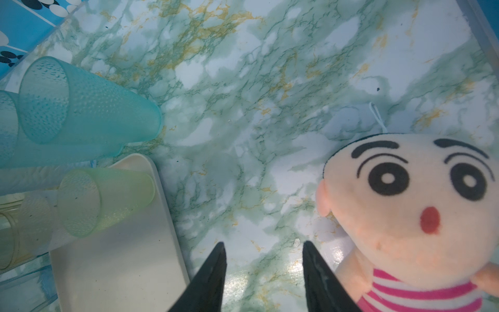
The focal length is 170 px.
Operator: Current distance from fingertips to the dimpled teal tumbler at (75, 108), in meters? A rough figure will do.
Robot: 0.21 meters, roughly.
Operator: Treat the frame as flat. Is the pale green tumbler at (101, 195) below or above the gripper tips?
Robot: In the frame, the pale green tumbler at (101, 195) is above the gripper tips.
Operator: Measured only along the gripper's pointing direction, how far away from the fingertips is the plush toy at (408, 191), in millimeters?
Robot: About 24 millimeters.
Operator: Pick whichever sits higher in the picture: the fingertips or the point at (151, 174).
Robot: The point at (151, 174) is higher in the picture.
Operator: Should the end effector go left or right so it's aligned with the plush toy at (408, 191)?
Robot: The answer is right.
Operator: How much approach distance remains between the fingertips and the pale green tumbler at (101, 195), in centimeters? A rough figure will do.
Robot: About 9 centimeters.
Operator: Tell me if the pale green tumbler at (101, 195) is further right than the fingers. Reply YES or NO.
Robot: NO
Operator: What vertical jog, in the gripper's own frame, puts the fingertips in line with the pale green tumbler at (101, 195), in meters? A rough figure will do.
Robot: Shift 0.04 meters down.
